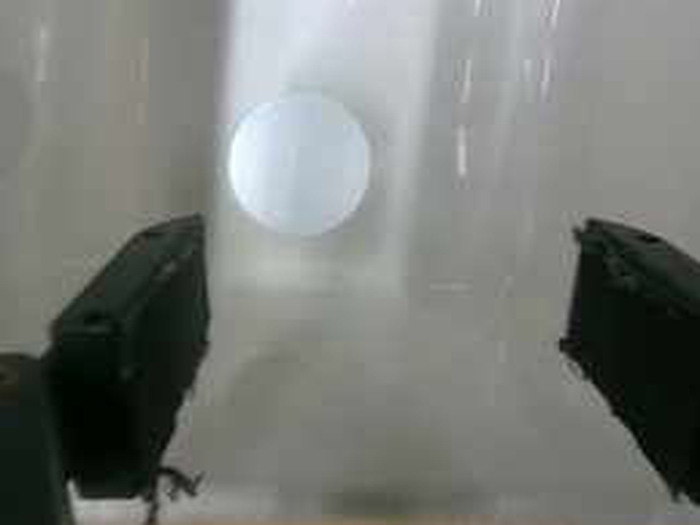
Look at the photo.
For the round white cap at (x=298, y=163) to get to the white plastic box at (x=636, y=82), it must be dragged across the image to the right.
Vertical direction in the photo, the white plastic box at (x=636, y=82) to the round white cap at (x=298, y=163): down.
